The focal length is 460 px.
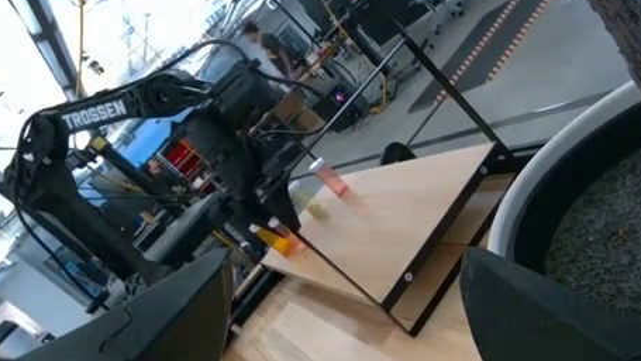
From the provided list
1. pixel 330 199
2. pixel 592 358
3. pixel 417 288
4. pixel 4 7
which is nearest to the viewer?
pixel 592 358

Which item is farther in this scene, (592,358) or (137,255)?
(137,255)

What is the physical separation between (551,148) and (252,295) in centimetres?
64.6

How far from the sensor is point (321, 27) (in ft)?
13.90

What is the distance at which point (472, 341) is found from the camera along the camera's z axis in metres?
0.35

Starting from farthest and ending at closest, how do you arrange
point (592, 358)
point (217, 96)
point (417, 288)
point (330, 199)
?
point (330, 199) → point (217, 96) → point (417, 288) → point (592, 358)

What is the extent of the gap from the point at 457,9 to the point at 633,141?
4.99 m

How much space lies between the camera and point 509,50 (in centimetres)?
321.2

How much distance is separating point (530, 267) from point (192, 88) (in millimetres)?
505

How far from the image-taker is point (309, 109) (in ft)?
12.89

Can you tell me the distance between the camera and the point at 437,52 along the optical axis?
4306 mm

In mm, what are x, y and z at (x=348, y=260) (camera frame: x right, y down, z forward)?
(30, 87, 499)

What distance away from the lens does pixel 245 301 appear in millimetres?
775

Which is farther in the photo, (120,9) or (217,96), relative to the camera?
(120,9)

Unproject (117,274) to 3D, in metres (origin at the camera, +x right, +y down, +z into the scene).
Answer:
(-0.317, 0.146, 0.697)

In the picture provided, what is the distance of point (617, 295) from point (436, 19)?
4829 millimetres

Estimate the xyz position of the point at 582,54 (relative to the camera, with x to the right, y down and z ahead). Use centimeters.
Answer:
(137.3, -66.0, 244.1)

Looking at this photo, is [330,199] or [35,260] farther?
[35,260]

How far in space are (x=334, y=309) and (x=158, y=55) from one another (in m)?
4.13

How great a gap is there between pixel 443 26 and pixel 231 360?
454.4 centimetres

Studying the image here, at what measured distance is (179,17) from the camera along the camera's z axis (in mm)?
4123

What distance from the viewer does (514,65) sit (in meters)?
2.95

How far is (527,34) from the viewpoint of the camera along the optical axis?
3150 mm
